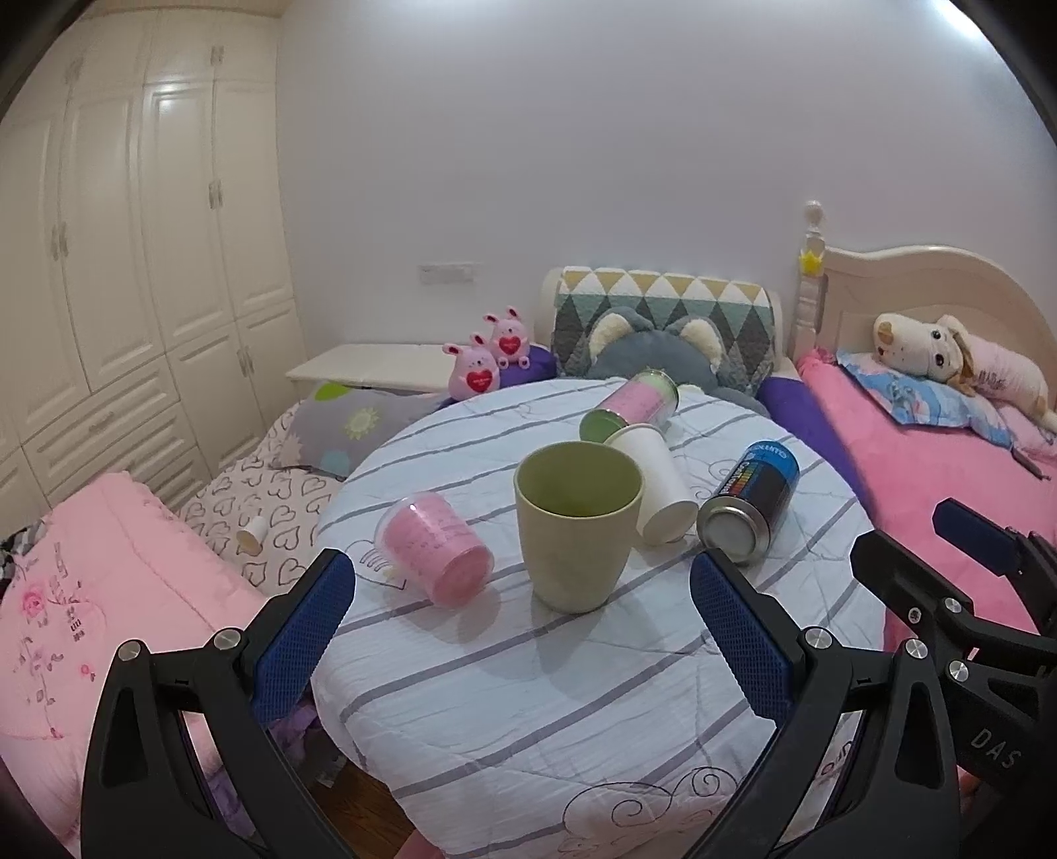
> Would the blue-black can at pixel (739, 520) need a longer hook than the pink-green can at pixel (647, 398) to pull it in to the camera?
no
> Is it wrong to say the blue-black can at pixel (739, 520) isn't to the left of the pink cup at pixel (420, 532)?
no
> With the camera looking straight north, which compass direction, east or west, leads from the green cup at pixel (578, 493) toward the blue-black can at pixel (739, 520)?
east
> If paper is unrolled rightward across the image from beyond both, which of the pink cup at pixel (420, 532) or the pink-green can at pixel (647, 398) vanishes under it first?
the pink cup
